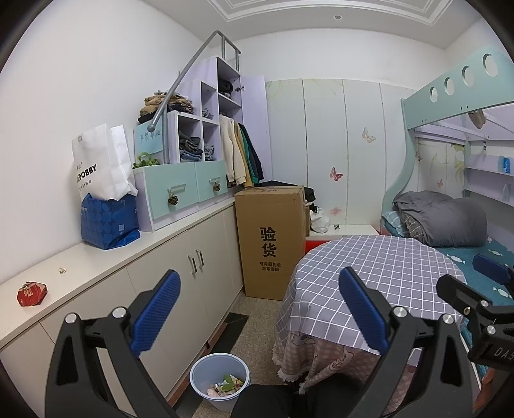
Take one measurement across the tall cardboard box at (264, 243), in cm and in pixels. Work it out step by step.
Physical size ≈ 44.9 cm
Opposite edges: (239, 245), (304, 241)
Size in the image = sqrt((304 - 239)^2 + (245 - 241)^2) = 65 px
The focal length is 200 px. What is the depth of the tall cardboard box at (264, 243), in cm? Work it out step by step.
Depth = focal length * physical size / size in the image = 200 * 44.9 / 65 = 138.2 cm
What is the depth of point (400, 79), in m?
1.243
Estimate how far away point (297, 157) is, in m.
1.786
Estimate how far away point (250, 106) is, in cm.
169.3
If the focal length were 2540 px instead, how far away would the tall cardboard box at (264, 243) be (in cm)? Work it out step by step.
Depth = focal length * physical size / size in the image = 2540 * 44.9 / 65 = 1754.6 cm
